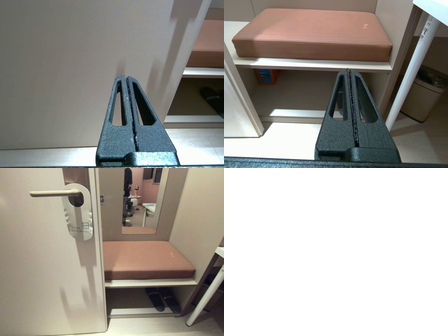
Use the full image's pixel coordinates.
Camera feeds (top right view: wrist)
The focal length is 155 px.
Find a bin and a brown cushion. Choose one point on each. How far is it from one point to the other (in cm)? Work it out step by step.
Bin: pixel (421, 96), depth ~ 88.0 cm
Brown cushion: pixel (313, 31), depth ~ 72.4 cm
Gap across the image ~ 67.8 cm
Depth gap = 88.0 - 72.4 = 15.6 cm
Distance = sqrt(gap across the image**2 + depth gap**2) = sqrt(67.8**2 + 15.6**2) = 69.6 cm
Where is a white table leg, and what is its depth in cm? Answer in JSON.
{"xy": [412, 70], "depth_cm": 57.4}
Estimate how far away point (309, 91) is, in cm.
108.1
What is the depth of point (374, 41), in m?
0.670
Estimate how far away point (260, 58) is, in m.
0.703
